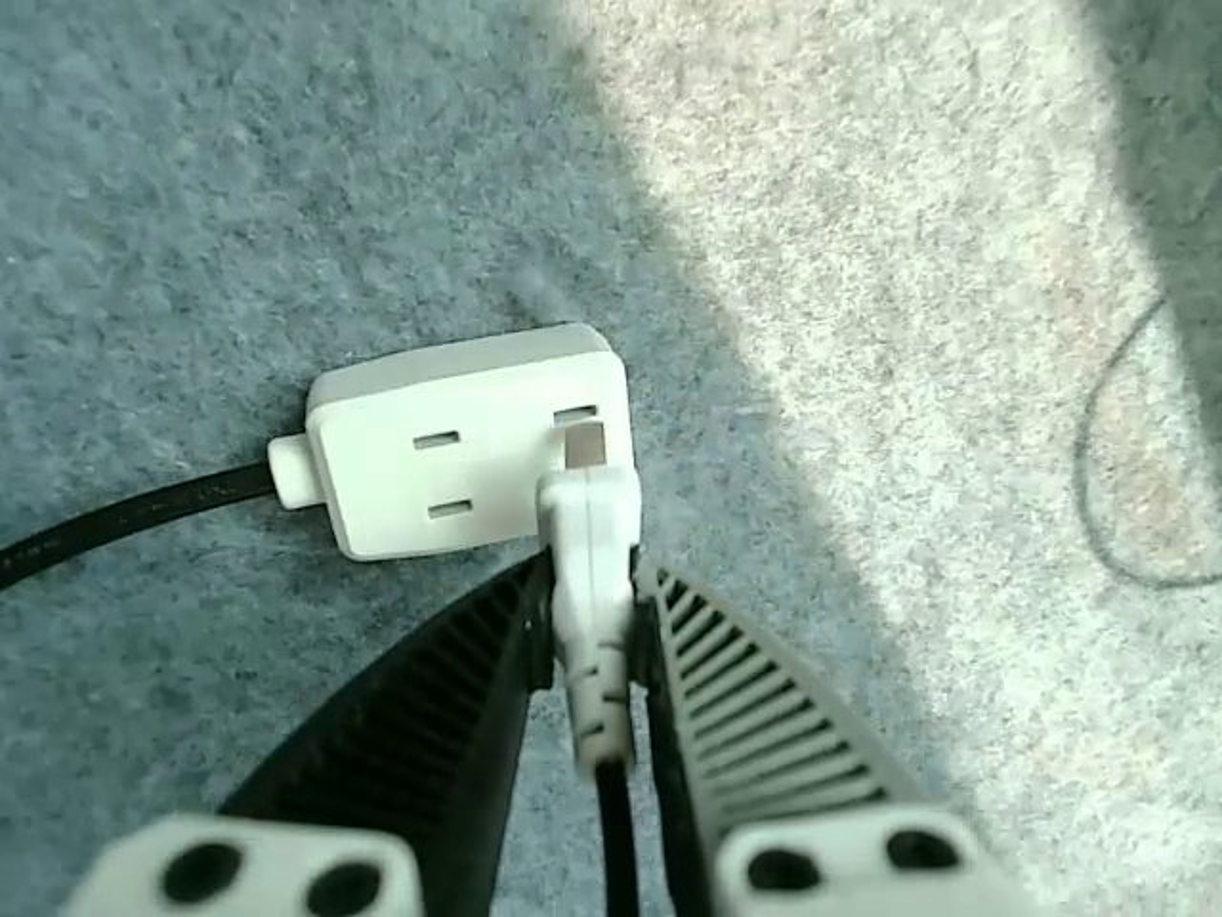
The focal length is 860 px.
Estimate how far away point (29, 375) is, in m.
0.133
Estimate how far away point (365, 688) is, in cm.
9.8
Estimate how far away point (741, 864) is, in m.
0.072
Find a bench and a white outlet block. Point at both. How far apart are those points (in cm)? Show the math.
Bench: pixel (231, 170), depth ≈ 12.9 cm
White outlet block: pixel (461, 447), depth ≈ 13.5 cm
Difference across the image ≈ 5.3 cm
Depth difference = 13.5 − 12.9 = 0.6 cm
Straight-line distance = √(difference across the image² + depth difference²) = √(5.3² + 0.6²) = 5.3 cm
